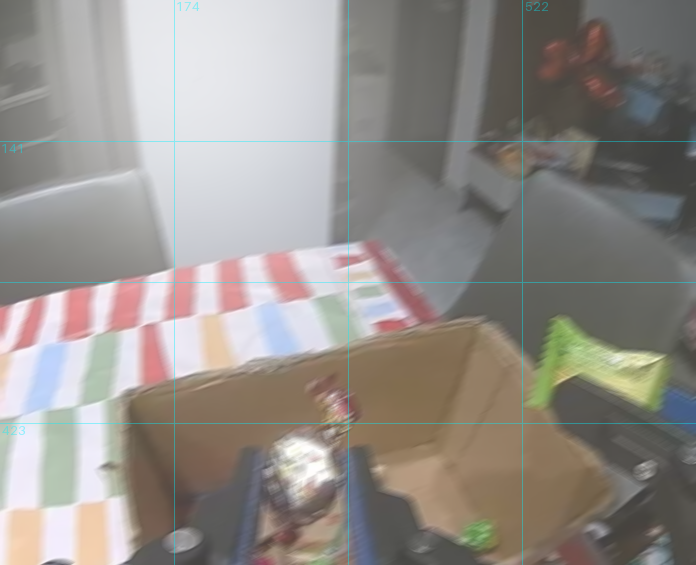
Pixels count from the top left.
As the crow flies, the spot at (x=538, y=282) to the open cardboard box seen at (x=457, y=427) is 1.6 feet.
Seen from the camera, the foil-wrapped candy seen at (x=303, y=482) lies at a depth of 0.3 feet.
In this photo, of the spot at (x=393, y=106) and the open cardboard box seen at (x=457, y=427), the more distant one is the spot at (x=393, y=106).
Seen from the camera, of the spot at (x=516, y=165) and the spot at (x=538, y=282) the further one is the spot at (x=516, y=165).
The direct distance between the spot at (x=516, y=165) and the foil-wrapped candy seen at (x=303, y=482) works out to 7.5 feet.
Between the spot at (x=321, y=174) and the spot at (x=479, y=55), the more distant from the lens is the spot at (x=479, y=55).
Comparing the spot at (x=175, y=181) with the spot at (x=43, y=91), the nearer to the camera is the spot at (x=175, y=181).
